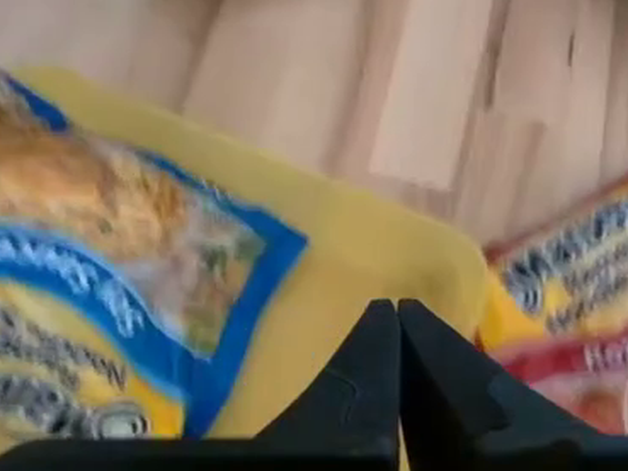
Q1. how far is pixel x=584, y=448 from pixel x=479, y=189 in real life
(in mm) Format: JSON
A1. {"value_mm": 243}

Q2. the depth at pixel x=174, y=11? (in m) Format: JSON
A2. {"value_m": 0.296}

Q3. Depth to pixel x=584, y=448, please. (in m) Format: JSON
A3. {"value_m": 0.038}

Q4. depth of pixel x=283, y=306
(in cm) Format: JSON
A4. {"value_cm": 24.2}

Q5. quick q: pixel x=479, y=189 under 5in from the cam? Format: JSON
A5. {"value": false}

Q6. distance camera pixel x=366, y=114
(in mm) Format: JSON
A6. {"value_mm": 280}

